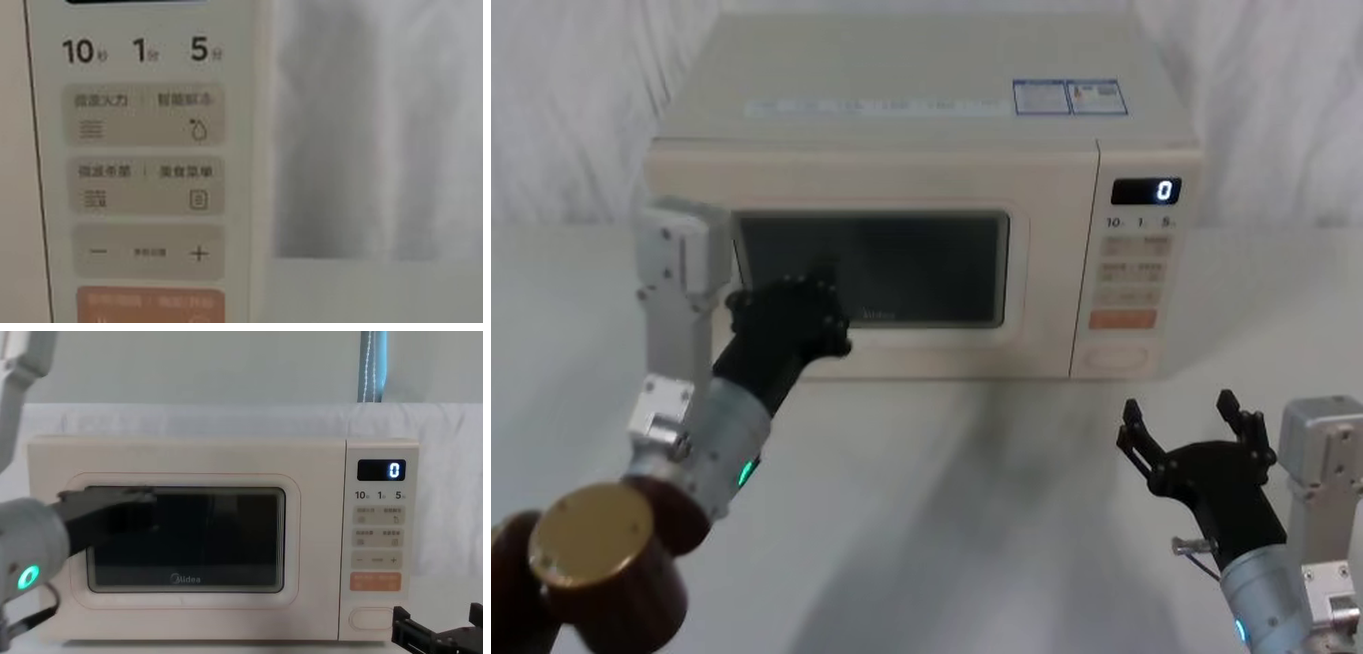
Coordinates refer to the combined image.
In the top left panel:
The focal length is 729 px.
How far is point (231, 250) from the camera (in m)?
0.276
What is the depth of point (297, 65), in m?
0.609
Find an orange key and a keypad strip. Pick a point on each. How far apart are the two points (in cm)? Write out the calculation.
Orange key: at (151, 314), depth ≈ 29.0 cm
Keypad strip: at (141, 161), depth ≈ 26.8 cm
Gap across the image ≈ 5.9 cm
Depth gap = 29.0 - 26.8 = 2.2 cm
Straight-line distance = sqrt(gap across the image^2 + depth gap^2) = sqrt(5.9^2 + 2.2^2) = 6.3 cm
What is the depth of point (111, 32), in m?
0.252
